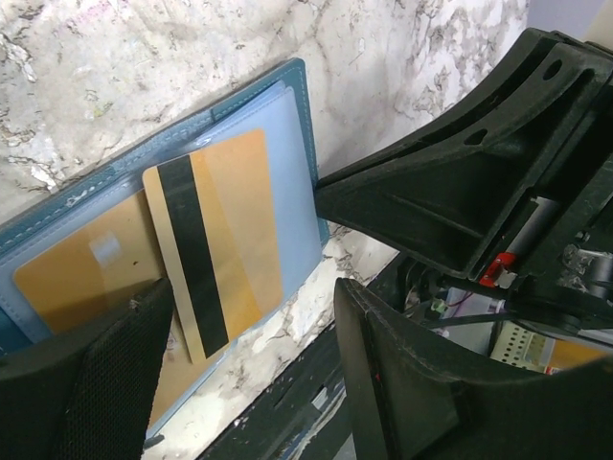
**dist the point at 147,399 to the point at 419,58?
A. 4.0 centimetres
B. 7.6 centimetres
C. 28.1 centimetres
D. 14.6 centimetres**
C

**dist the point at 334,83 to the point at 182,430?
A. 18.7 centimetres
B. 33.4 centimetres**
A

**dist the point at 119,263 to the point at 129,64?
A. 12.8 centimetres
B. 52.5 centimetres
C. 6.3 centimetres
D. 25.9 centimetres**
C

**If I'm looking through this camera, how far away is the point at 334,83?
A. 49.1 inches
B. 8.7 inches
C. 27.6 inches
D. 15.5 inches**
B

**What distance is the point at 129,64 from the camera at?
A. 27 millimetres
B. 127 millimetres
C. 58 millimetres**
B

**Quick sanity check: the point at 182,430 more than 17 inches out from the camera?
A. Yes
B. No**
B

